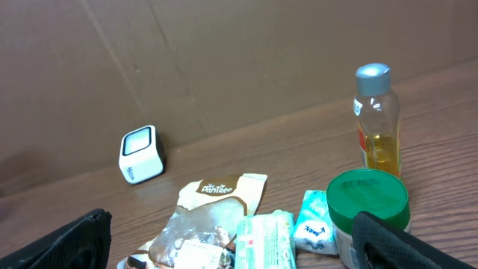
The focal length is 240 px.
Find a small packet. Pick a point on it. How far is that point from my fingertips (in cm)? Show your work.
Where the fingertips would meet: at (236, 222), depth: about 9.5 cm
Small packet: at (314, 229), depth: about 26.3 cm
Ahead = object depth - fingertip depth = 26.3 - 9.5 = 16.8 cm
Right of the fingertips: about 8.5 cm
Down from the fingertips: about 6.9 cm
Straight-line distance = sqrt(ahead^2 + right^2 + down^2) = sqrt(16.8^2 + 8.5^2 + 6.9^2) = 20.1 cm
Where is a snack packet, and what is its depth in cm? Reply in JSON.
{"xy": [218, 200], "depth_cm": 37.4}
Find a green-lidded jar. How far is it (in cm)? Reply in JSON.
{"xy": [366, 190], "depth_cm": 21.4}
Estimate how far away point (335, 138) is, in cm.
45.0
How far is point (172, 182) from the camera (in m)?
0.51
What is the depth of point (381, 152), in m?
0.26
